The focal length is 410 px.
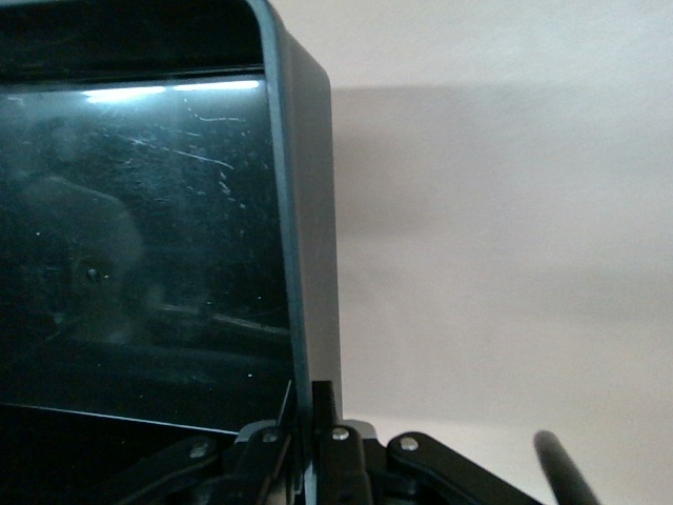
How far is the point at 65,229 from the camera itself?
0.246 metres

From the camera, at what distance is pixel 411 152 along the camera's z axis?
28.3 cm

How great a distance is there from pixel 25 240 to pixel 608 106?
37.3 centimetres

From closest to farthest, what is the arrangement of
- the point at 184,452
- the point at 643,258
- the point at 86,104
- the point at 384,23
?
the point at 184,452
the point at 86,104
the point at 384,23
the point at 643,258

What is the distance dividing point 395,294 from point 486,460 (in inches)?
7.17

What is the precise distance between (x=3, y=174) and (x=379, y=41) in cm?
24.2

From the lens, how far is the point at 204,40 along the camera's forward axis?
15.2 centimetres

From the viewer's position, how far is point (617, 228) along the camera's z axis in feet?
0.912

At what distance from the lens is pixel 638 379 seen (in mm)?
314

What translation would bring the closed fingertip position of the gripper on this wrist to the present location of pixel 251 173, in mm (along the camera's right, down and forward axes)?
(-36, -103, 53)

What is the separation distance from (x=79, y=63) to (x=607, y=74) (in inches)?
11.59

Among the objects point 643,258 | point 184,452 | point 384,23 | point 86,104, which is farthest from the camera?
point 643,258

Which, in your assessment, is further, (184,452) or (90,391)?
(90,391)

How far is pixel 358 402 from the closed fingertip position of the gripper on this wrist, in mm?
215

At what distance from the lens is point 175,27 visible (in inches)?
5.42

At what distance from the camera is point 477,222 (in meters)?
0.292

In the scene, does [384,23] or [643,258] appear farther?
[643,258]

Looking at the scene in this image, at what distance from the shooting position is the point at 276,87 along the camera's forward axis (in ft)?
0.325

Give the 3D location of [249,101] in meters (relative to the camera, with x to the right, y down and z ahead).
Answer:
(-0.045, -0.077, 0.205)

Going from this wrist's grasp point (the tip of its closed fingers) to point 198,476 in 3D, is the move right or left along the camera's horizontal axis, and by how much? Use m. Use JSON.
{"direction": "left", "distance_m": 0.025}

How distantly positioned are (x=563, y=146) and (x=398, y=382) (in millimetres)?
223

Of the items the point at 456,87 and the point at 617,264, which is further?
the point at 617,264

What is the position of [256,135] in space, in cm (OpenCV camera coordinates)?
(-4.2, -6.1, 20.8)

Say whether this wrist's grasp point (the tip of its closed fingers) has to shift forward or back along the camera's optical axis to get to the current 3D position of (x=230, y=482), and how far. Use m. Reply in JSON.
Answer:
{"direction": "back", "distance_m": 0.074}

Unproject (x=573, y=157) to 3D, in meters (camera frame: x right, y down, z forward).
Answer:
(0.155, -0.064, 0.267)

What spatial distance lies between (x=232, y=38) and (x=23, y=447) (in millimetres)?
259

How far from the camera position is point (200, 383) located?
0.853 feet
